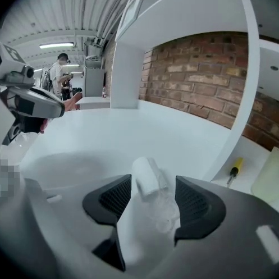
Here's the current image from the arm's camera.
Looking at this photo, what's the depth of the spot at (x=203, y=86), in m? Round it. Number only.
0.30

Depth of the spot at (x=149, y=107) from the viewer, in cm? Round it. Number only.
58

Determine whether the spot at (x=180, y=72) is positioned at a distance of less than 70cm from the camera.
Yes.

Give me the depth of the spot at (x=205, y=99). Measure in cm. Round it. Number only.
31

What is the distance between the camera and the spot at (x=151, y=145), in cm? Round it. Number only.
23

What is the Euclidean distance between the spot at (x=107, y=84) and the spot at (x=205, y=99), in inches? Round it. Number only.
90

